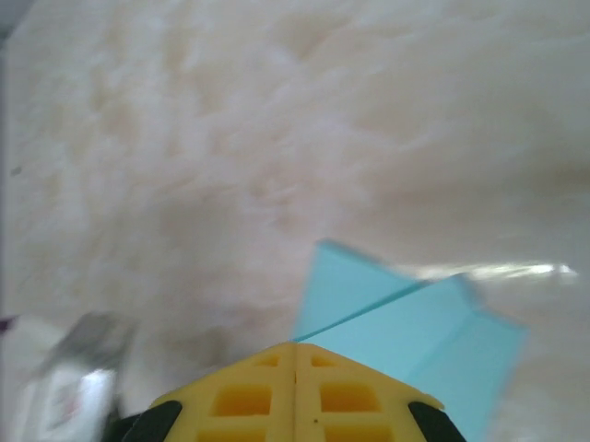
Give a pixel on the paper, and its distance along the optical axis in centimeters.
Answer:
[415,336], 15.1 centimeters

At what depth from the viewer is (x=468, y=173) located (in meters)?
0.14

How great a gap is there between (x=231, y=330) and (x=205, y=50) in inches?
7.34

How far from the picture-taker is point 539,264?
126 millimetres

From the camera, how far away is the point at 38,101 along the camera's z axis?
1.479ft

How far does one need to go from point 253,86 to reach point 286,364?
7.07 inches

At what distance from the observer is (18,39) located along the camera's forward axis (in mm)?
508

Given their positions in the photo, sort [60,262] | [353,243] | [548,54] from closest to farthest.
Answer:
[548,54] < [353,243] < [60,262]

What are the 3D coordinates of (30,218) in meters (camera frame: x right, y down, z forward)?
(-0.335, -0.008, 0.454)

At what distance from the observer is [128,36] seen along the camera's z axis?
0.31 metres

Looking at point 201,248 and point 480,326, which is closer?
point 480,326

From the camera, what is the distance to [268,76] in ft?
0.68

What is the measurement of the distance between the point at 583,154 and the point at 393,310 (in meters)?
0.09

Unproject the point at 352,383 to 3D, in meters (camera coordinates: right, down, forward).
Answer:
(0.011, 0.031, 0.070)

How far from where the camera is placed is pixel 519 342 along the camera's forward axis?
0.422ft

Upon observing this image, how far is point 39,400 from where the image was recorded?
12.8cm

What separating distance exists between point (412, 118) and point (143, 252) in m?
0.23

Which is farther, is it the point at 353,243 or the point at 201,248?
the point at 201,248
